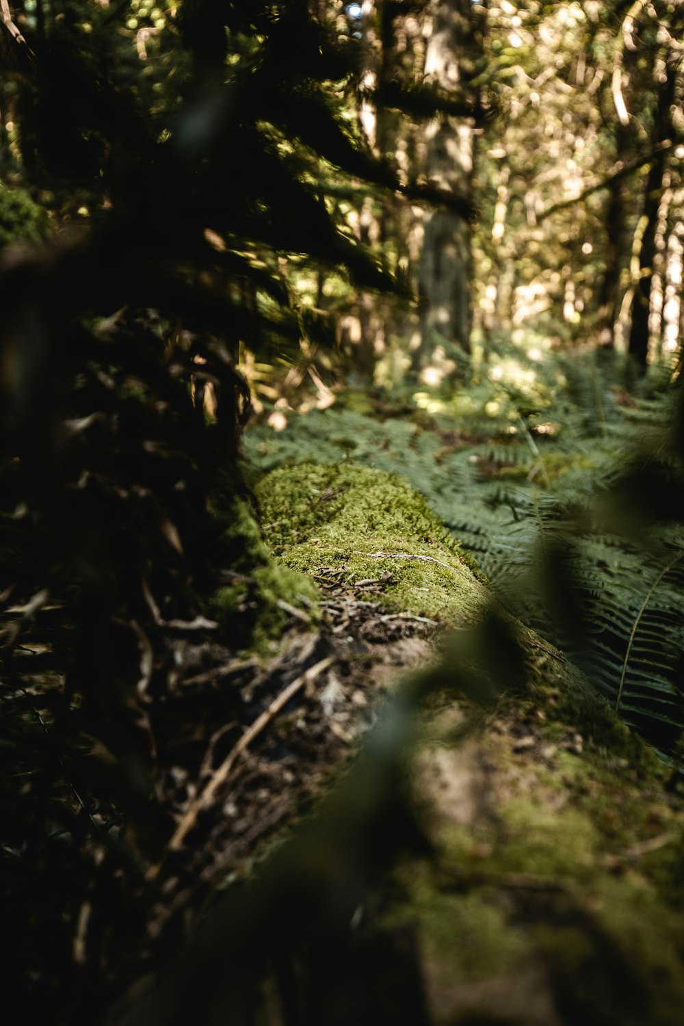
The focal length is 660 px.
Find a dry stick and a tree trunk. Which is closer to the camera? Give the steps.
Dry stick: at (242, 748), depth: about 72.0 cm
Tree trunk: at (652, 225), depth: about 506.1 cm
Compare the depths: 72.0 < 506.1
Answer: dry stick
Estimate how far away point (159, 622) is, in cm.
75.4
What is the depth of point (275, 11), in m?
0.725
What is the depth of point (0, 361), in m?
0.557
